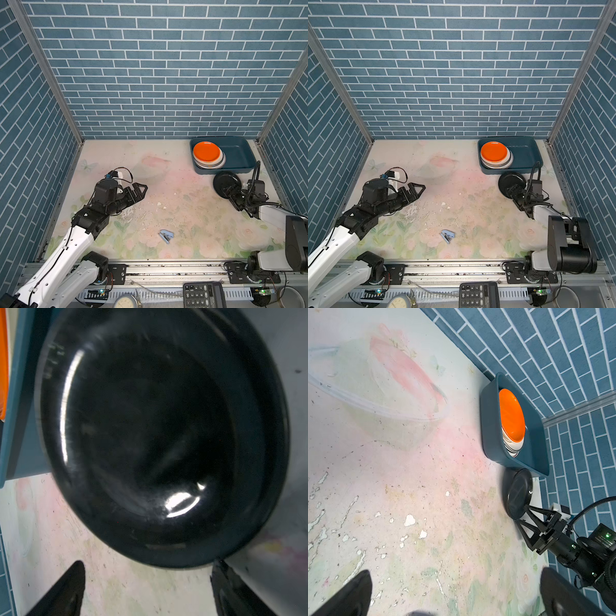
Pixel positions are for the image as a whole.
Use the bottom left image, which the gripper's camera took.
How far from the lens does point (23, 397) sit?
109 millimetres

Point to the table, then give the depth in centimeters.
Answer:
[108, 588], 17.9 centimeters

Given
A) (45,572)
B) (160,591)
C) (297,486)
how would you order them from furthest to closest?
(45,572) > (160,591) > (297,486)

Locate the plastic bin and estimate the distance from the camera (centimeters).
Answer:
(12, 414), 11.4 centimeters

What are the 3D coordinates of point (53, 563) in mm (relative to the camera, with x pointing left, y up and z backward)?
(175, -165, -285)

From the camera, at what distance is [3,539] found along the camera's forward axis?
2.134 feet

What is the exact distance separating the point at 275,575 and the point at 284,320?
0.107m

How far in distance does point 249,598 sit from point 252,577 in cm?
2.9

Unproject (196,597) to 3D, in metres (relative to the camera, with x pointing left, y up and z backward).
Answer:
(-0.028, -0.084, -0.112)

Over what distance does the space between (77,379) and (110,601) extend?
0.659 feet

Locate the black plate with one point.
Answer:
(161,441)

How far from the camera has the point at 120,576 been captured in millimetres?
165

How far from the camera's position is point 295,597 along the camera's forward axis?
0.080 m

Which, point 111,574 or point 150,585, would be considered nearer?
point 150,585

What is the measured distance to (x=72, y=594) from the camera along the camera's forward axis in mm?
73

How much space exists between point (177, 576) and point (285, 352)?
0.133 m

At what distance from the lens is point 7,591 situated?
630mm

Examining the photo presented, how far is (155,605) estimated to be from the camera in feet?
0.447

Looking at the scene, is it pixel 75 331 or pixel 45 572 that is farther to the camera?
pixel 45 572

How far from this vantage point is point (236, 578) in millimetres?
77
